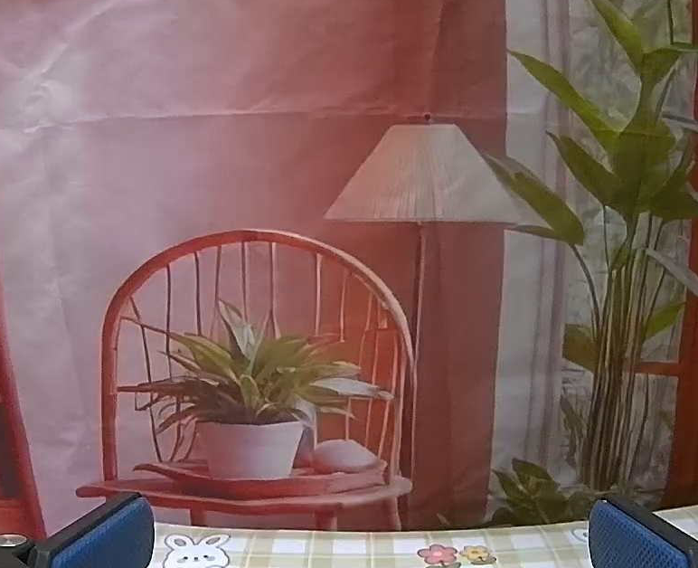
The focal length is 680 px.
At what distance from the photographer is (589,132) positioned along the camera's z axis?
0.809 metres

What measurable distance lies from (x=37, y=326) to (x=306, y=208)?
0.377 meters

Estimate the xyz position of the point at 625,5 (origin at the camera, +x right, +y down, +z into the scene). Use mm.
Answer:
(355, -369, 777)

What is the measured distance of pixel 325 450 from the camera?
87.4 centimetres

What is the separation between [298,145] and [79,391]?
423 millimetres

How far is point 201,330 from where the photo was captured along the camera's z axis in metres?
0.827

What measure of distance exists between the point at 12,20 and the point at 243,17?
0.298m

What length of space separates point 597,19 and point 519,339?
1.420 ft

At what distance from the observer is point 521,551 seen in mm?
665

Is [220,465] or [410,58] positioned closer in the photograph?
[410,58]

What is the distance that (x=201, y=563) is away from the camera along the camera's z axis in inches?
25.59

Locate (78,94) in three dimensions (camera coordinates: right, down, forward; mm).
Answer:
(-329, -235, 757)

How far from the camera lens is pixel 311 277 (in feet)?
2.699

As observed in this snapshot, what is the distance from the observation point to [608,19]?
0.780m

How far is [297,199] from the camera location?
80.2 centimetres

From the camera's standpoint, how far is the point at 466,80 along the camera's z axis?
0.786 meters

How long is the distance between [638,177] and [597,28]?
0.203 meters

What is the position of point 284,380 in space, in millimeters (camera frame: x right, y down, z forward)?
(-82, 121, 848)

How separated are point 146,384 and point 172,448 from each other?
9.5 centimetres

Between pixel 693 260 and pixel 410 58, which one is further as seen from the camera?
pixel 693 260

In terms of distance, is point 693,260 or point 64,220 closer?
point 64,220
